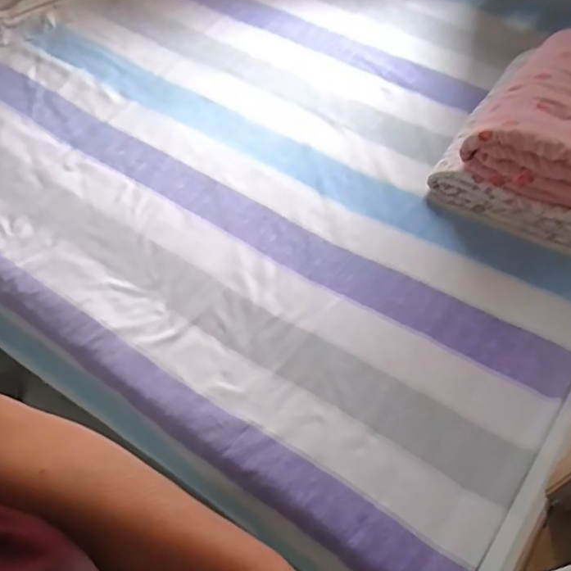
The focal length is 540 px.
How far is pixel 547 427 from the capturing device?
0.81 m

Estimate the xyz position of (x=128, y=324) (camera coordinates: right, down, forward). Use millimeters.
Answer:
(-283, 73, 991)

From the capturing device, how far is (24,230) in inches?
44.87

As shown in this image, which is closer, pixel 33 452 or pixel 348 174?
pixel 33 452

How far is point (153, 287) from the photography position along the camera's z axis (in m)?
1.03

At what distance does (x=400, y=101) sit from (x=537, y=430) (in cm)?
91.6

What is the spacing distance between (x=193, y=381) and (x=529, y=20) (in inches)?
53.94

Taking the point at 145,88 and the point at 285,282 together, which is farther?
the point at 145,88

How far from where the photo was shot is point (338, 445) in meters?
0.84

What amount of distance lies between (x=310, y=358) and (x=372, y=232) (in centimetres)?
31.0

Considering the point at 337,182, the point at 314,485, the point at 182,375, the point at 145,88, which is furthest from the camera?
the point at 145,88

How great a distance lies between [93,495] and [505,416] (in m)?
0.72

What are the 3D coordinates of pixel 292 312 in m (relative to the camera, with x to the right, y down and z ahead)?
(0.014, 0.051, 0.999)

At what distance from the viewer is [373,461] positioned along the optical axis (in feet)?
2.72

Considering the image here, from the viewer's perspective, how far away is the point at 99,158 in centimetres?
127.3

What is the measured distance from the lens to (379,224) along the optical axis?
1107mm

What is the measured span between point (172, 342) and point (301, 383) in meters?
0.24

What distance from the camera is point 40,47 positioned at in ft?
4.81

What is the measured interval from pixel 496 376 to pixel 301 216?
496mm

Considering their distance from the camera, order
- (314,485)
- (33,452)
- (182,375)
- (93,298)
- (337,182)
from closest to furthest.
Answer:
(33,452) < (314,485) < (182,375) < (93,298) < (337,182)

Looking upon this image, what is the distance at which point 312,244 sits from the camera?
1082mm

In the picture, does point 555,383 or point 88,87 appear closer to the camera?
point 555,383

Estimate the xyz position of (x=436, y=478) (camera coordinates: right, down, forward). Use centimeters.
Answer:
(23.1, 29.6, 80.6)
